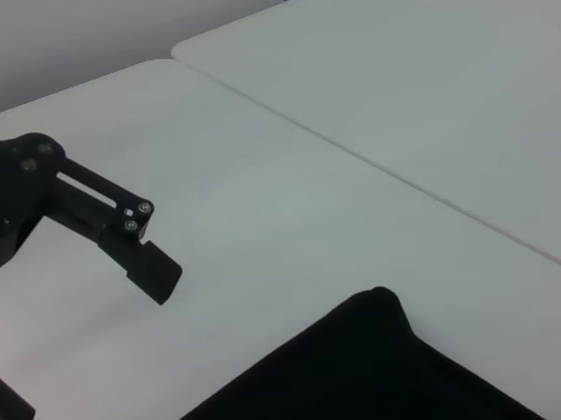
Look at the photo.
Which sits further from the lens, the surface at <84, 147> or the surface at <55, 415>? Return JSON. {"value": "surface at <84, 147>"}
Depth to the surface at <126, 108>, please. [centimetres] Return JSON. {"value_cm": 70}
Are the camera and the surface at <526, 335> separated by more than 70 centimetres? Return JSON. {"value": false}
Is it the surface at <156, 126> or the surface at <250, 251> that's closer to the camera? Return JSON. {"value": "surface at <250, 251>"}
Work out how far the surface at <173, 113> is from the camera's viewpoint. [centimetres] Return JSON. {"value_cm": 68}
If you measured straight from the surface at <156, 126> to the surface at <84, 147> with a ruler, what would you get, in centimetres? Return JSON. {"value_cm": 6}
